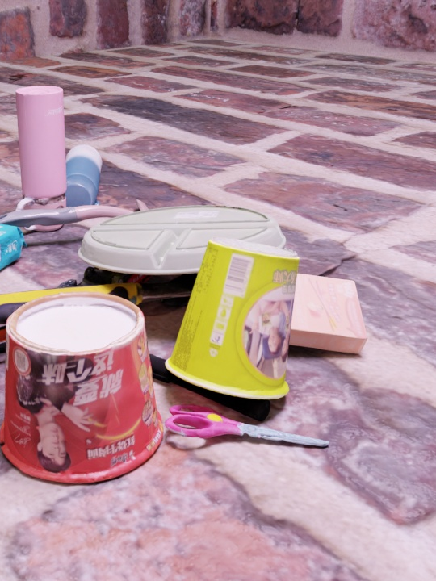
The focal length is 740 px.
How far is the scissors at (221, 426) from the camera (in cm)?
61.0
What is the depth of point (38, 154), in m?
1.008
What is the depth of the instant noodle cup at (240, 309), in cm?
65.3
